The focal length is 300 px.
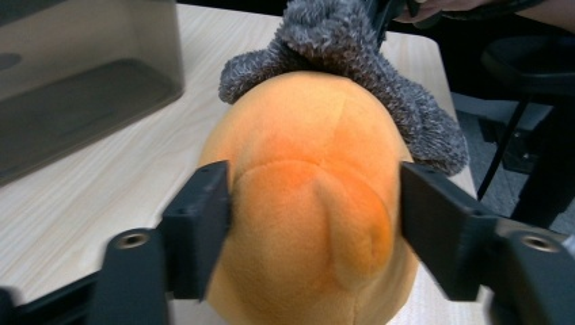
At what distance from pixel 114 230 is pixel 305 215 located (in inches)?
6.66

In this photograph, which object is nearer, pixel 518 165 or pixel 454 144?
pixel 454 144

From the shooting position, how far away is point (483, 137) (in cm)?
128.8

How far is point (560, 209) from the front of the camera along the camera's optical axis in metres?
0.436

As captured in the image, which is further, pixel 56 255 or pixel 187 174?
pixel 187 174

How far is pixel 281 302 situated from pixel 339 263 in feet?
0.068

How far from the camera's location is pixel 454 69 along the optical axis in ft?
3.742

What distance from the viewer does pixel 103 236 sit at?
0.634ft

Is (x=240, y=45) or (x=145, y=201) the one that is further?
(x=240, y=45)

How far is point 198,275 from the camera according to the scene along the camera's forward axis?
6.8 centimetres

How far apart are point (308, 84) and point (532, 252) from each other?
0.075 meters

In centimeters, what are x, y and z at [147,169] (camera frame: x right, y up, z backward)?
(-11.2, -0.6, -23.4)

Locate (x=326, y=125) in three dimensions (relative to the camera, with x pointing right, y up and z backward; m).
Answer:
(0.012, 0.012, -0.091)

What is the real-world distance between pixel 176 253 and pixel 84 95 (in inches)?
11.72

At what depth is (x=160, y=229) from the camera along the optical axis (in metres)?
0.066

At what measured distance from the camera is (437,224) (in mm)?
77

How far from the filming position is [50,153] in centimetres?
23.7

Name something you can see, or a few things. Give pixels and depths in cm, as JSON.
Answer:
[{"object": "plush", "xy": [305, 136], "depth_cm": 8.9}]
